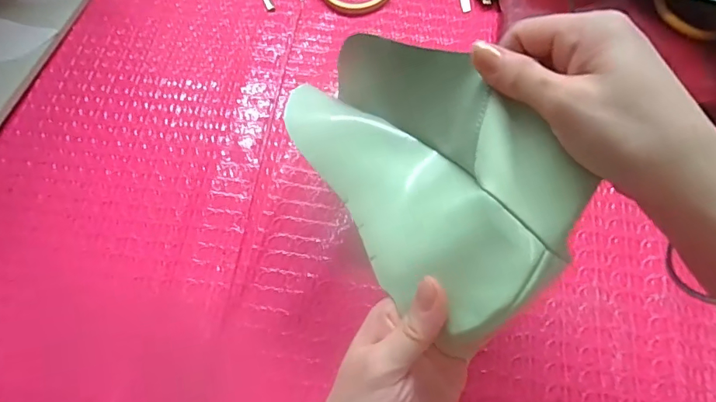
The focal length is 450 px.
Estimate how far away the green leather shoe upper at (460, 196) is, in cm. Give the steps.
Edge pixels: (343, 45), (558, 276)
True size ≈ 16.9 cm
Size in pixels = √((558 - 343)² + (276 - 45)²) = 316 px
Depth = focal length · true size / size in pixels = 450 · 16.9 / 316 = 24.1 cm
